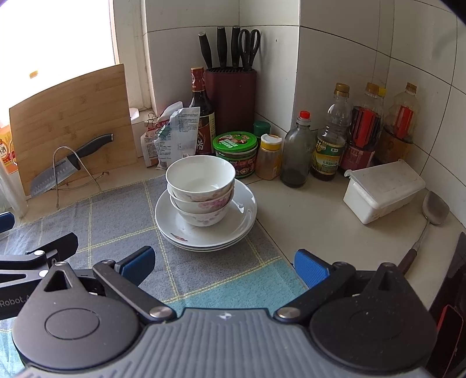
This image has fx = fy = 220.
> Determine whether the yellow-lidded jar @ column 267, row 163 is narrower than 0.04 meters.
Nope.
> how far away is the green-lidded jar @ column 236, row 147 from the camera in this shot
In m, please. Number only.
0.46
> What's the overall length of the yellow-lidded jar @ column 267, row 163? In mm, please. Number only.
104
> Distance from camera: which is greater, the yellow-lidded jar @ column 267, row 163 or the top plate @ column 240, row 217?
yellow-lidded jar
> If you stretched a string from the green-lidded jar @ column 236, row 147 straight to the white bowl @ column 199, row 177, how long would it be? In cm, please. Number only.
13
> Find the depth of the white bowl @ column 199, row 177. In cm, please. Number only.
37
